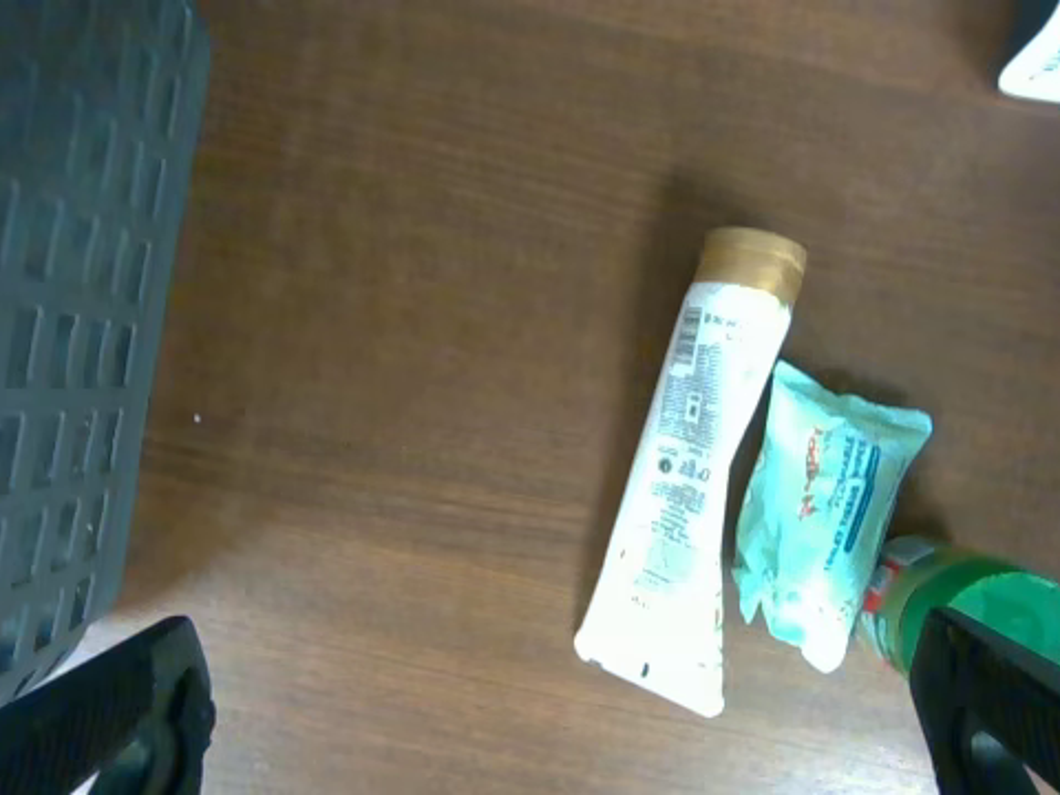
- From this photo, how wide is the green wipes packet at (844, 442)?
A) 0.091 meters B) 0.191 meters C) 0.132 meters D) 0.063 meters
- D
